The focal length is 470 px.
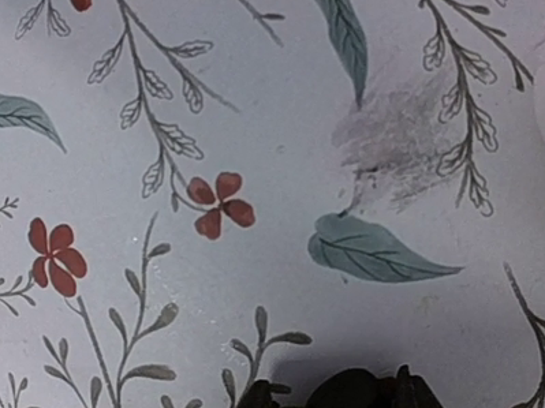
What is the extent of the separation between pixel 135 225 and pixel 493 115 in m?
0.082

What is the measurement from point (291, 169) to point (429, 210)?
30 millimetres

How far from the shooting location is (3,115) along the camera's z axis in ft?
0.354

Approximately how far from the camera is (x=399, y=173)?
0.093m

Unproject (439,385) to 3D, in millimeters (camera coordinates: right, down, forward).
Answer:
(36, 42, 95)

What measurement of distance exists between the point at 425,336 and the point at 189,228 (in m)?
0.056

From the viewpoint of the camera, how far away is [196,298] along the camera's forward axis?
0.336 ft

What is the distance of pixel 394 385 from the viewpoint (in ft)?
0.309

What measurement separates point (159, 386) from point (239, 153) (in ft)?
0.196

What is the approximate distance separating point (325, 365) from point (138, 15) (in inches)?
3.53

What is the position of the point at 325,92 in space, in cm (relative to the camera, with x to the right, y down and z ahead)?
(1.1, -2.3, 9.4)

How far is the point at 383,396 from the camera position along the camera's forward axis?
92 millimetres

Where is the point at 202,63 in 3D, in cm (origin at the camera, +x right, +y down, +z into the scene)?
(-1.6, -3.0, 9.8)

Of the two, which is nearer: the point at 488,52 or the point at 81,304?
the point at 488,52

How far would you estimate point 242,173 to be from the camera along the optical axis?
98 millimetres

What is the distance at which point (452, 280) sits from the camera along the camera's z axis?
92 millimetres

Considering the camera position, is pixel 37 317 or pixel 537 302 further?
pixel 37 317

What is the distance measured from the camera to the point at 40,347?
4.39 inches

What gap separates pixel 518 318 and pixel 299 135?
6.3cm

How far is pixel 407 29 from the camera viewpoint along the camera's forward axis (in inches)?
3.53
